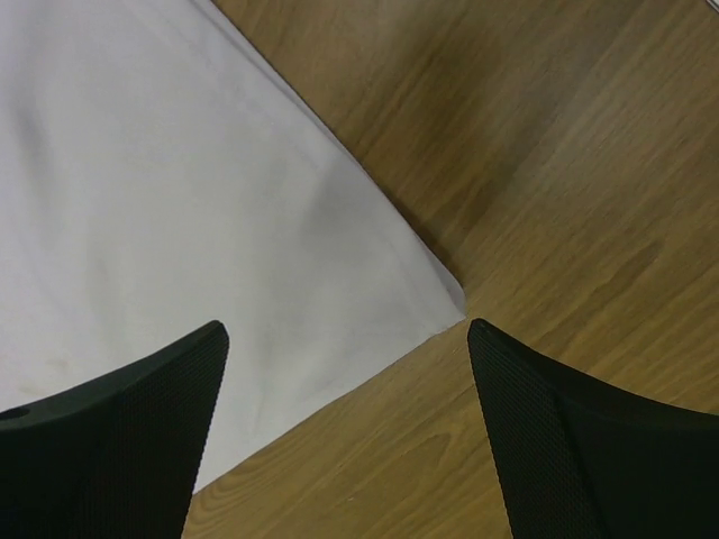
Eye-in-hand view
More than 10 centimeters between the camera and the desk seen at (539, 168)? Yes.
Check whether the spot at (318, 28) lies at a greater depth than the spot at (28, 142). No.
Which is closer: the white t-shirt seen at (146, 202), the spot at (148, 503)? spot at (148, 503)
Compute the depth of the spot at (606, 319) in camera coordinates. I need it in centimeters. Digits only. 19.0
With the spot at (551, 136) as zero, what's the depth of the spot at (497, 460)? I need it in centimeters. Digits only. -3.8
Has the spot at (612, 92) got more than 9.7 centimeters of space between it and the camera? Yes.
